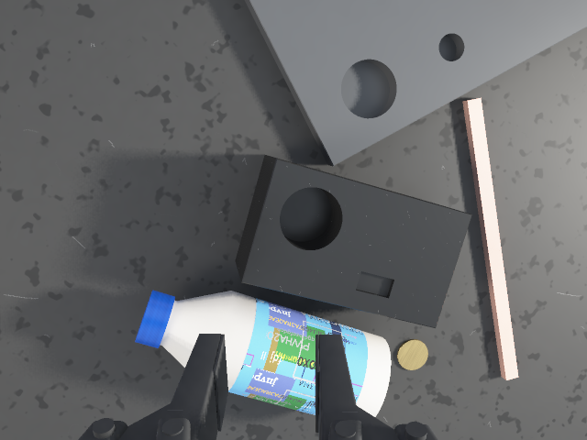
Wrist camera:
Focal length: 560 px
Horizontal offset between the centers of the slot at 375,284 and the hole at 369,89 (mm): 108 millimetres
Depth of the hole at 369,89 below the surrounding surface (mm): 13 millimetres
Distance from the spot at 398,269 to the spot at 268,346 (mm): 83 millimetres
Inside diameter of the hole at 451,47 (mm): 16 millimetres
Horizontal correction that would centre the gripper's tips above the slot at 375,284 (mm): 77 millimetres
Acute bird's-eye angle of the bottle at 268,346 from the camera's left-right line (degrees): 20°
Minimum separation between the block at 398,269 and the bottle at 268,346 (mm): 13 millimetres
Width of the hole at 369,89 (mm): 34 millimetres
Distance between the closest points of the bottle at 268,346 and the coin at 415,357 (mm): 24 millimetres
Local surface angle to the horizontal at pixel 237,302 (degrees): 69°
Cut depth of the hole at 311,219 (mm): 25 millimetres
